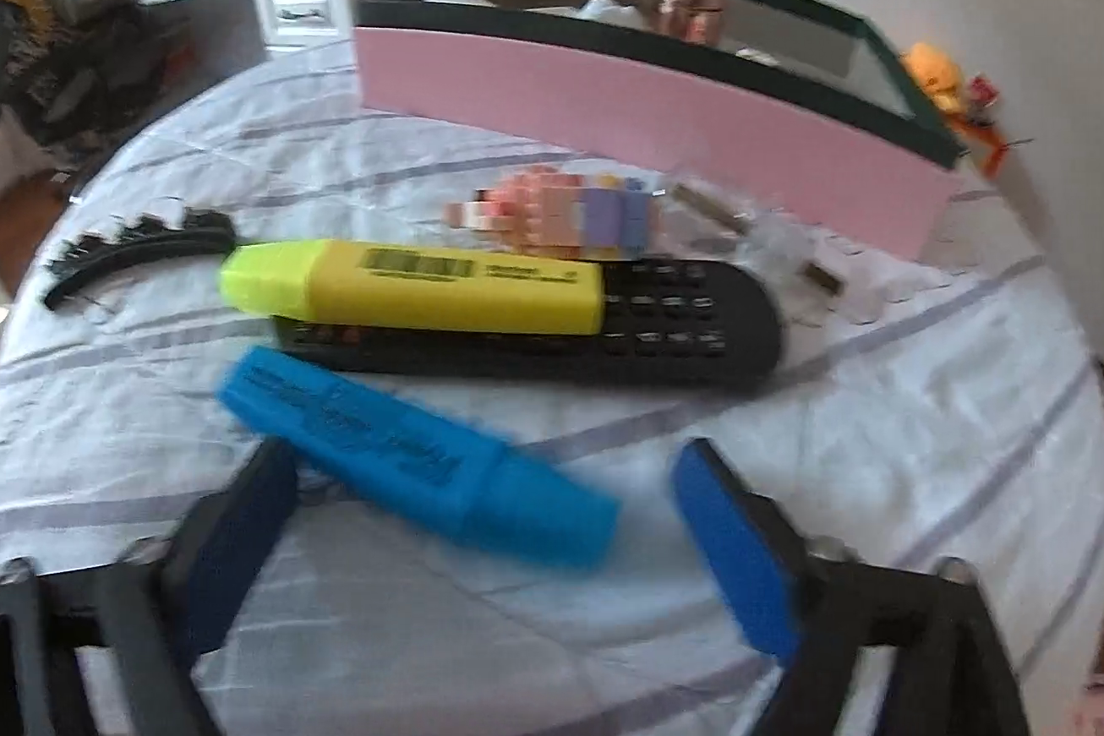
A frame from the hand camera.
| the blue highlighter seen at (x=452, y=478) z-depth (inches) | 3.9 |
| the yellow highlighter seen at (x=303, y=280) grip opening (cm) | 2.1 |
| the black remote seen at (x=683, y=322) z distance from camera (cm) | 13.1 |
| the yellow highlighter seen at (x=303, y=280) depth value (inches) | 5.0 |
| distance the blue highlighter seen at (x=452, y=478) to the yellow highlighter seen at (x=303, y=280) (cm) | 6.3 |
